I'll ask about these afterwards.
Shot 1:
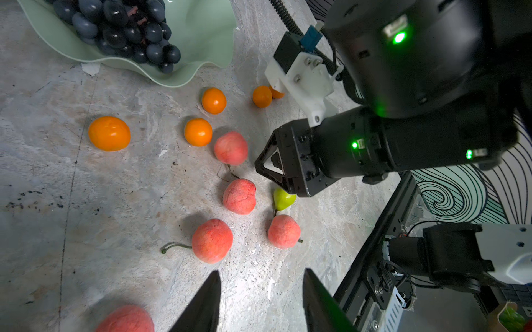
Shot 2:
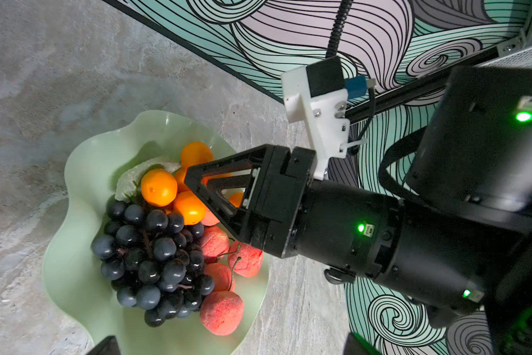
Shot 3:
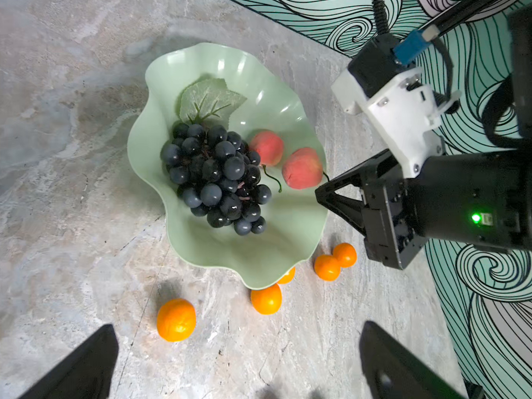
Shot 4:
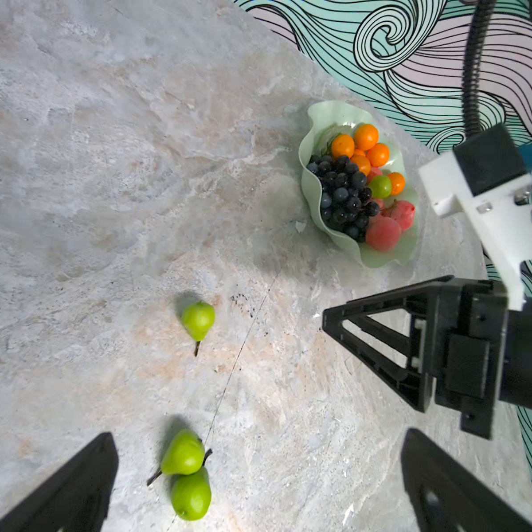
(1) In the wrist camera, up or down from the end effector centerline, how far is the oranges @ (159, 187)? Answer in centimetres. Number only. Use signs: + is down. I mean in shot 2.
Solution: -1.1
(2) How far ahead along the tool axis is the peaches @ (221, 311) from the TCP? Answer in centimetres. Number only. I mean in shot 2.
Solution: 9.2
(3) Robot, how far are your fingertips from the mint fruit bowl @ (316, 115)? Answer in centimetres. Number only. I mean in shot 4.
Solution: 38.4
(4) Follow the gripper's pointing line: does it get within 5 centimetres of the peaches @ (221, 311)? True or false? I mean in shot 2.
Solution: false
